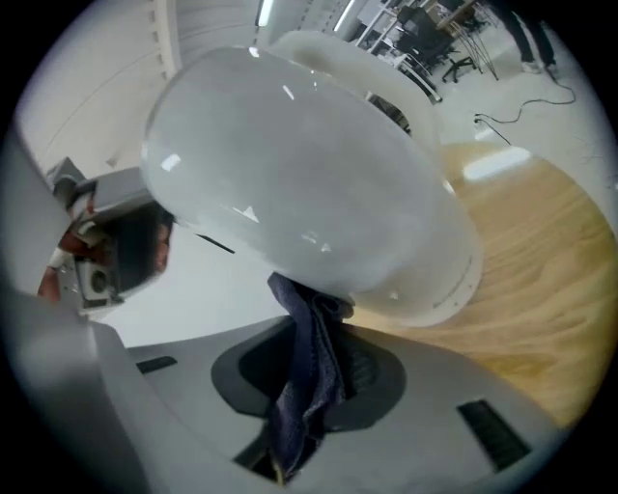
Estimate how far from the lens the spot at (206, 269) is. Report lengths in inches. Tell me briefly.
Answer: Looking through the camera, the spot at (206, 269) is about 30.8 in away.
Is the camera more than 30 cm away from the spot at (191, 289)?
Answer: Yes
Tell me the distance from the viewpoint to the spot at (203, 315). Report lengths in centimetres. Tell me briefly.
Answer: The spot at (203, 315) has a depth from the camera of 73.4 cm.
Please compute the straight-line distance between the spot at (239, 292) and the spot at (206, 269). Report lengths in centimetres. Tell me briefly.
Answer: Taking depth into account, the spot at (239, 292) and the spot at (206, 269) are 25.8 cm apart.
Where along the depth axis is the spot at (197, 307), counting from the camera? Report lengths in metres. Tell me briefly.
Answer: Seen from the camera, the spot at (197, 307) lies at a depth of 0.729 m.
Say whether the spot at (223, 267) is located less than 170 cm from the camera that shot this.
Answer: Yes
